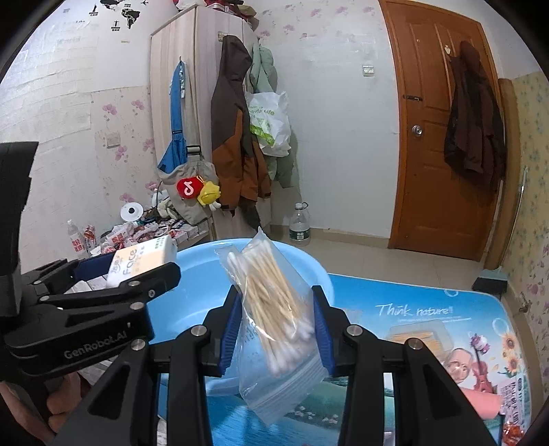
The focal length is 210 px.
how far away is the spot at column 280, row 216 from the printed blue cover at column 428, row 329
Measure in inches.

60.5

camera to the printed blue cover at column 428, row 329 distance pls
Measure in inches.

8.9

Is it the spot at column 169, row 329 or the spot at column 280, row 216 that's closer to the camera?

spot at column 169, row 329

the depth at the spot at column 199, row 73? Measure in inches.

28.8

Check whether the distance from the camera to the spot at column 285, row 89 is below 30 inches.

no

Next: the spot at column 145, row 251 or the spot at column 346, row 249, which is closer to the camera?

spot at column 145, row 251

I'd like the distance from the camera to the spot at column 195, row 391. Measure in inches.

1.8

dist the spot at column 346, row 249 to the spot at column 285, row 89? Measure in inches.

49.2

